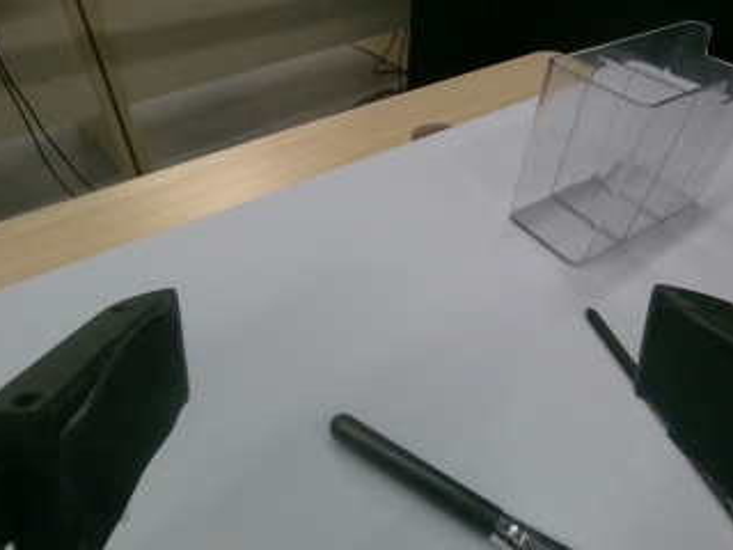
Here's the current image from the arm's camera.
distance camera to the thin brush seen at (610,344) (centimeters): 24.9
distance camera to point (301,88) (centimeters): 191.7
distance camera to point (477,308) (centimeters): 26.6
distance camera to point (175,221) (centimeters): 34.3
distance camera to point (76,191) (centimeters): 142.7
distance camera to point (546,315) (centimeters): 26.4
